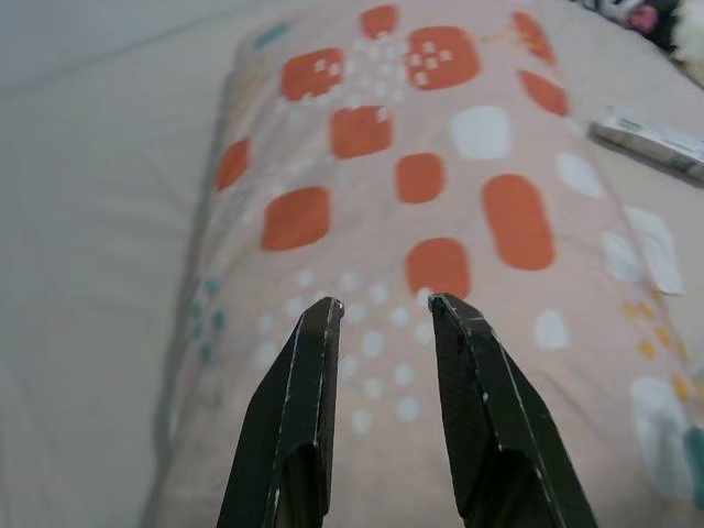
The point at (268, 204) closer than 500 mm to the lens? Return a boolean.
true
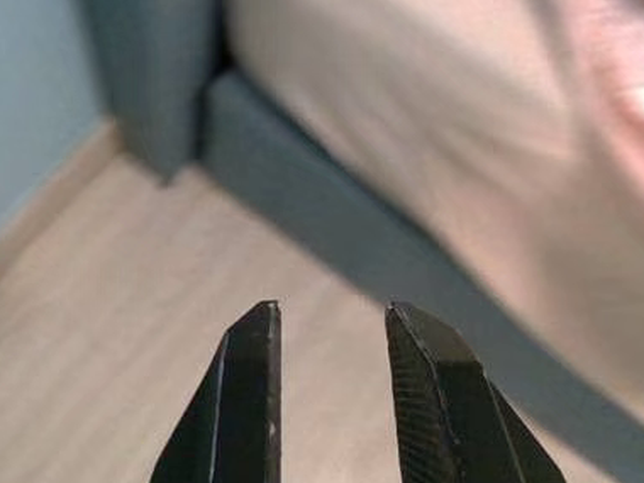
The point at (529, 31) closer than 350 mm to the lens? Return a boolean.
false
